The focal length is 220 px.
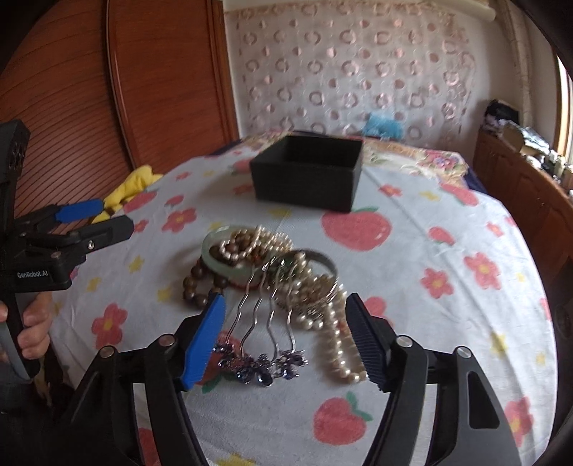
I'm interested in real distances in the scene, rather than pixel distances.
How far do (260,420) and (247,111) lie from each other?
8.231ft

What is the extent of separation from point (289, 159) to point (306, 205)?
0.12 metres

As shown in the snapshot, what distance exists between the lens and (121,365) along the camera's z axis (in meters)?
0.06

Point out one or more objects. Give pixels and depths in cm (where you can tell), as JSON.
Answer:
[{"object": "metal bangle", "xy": [322, 262]}, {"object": "long pearl necklace", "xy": [335, 341]}, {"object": "pale green bangle", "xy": [211, 251]}, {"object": "pearl strand", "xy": [251, 244]}, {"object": "open black box", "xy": [308, 172], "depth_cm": 23.6}]

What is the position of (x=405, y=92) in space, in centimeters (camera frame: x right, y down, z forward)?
(107.2, -132.8, 141.1)

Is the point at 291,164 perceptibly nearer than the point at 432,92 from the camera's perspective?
Yes

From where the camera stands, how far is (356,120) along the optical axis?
5.881 ft

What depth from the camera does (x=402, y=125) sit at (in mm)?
1627

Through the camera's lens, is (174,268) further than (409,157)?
No

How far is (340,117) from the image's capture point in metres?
1.82

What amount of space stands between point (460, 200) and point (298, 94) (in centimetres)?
204.9

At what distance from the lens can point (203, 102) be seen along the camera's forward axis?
1032 millimetres

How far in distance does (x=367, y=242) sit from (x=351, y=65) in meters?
2.04

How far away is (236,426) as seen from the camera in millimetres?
101

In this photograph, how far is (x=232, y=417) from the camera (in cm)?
10.7

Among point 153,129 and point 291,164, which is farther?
point 153,129

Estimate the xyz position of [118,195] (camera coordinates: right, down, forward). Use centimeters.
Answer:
(-51.2, -14.1, 52.5)

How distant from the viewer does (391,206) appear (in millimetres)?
259
